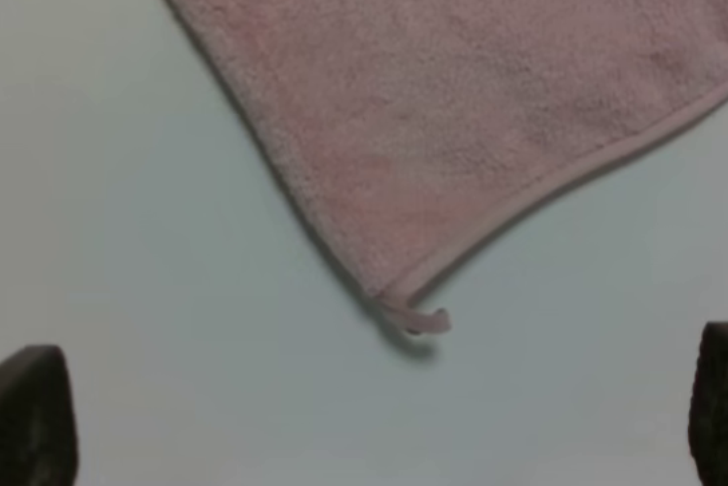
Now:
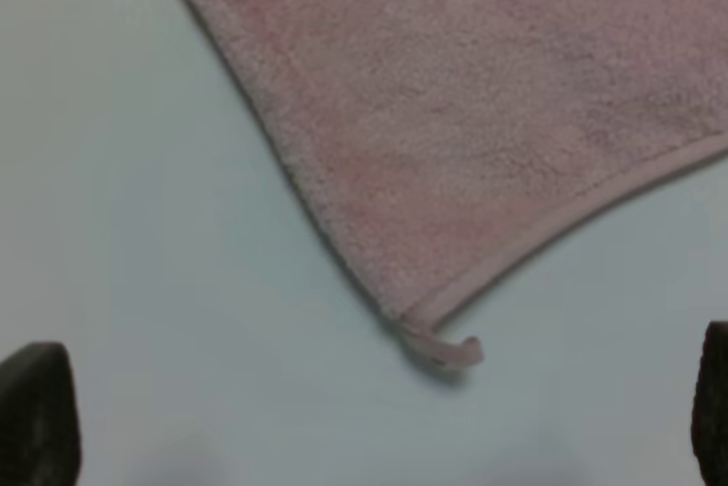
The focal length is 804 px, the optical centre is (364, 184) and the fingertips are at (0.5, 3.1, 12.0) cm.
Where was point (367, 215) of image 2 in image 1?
[348, 207]
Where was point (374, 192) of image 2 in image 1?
[352, 187]
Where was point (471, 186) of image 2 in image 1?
[434, 181]
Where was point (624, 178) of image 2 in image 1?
[561, 173]
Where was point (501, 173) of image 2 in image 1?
[459, 169]
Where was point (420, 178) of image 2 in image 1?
[392, 175]
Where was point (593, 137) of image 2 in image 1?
[534, 137]
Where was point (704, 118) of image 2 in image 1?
[624, 120]
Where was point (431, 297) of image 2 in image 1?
[405, 275]
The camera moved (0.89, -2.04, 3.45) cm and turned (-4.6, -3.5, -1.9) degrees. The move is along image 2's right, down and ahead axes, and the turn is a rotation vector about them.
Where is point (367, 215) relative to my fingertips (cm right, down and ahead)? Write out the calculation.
Match in image 1: (348, 207)
Lens distortion: small
Corrected for the turn = (348, 207) rotated by (4.6, 3.5, 1.9) degrees = (397, 143)
Parallax in y = 143 - 215 = -72 px
Pixels from centre = 143 - 184 = -41 px
Depth = (focal length × move down - pixels from centre × move ahead) / parallax = (804 × (-2.04) - (-41) × 3.45) / (-72) = (-1640.16 - (-141.45)) / (-72) = -1498.71 / (-72) = 20.8 cm
Right of the camera = (x - centre x) × depth / focal length = (367 - 364) × 20.8 / 804 = 0.1 cm
Down from the camera = (y - centre y) × depth / focal length = (215 - 184) × 20.8 / 804 = 0.8 cm
From the fingertips = (right, down, depth) - fingertips = (0.1, 0.8, 20.8) - (0.5, 3.1, 12.0) = (-0.4, -2.3, 8.8) cm
Would the fingertips close on that exact spot? no
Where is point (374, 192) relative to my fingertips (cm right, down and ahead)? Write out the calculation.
Match in image 1: (352, 187)
Lens distortion: small
Corrected for the turn = (352, 187) rotated by (4.6, 3.5, 1.9) degrees = (402, 123)
Parallax in y = 123 - 192 = -69 px
Pixels from centre = 123 - 184 = -61 px
Depth = (focal length × move down - pixels from centre × move ahead) / parallax = (804 × (-2.04) - (-61) × 3.45) / (-69) = (-1640.16 - (-210.45)) / (-69) = -1429.71 / (-69) = 20.7 cm
Right of the camera = (x - centre x) × depth / focal length = (374 - 364) × 20.7 / 804 = 0.3 cm
Down from the camera = (y - centre y) × depth / focal length = (192 - 184) × 20.7 / 804 = 0.2 cm
From the fingertips = (right, down, depth) - fingertips = (0.3, 0.2, 20.7) - (0.5, 3.1, 12.0) = (-0.2, -2.9, 8.7) cm
Would the fingertips close on that exact spot? no
